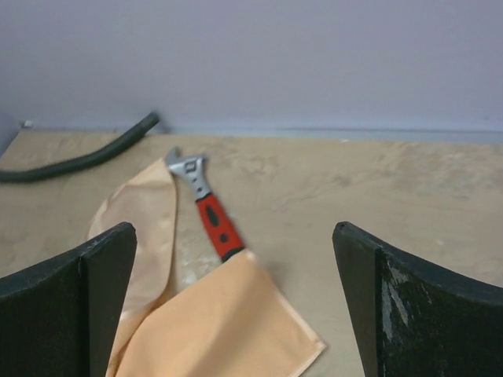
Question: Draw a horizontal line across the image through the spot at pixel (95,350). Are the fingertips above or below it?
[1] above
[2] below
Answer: 1

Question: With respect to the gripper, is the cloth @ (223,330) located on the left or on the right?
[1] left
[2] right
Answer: 1

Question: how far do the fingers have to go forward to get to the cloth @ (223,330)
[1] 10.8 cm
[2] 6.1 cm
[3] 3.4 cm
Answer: 3

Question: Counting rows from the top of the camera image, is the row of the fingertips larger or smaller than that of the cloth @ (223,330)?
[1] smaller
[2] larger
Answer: 1

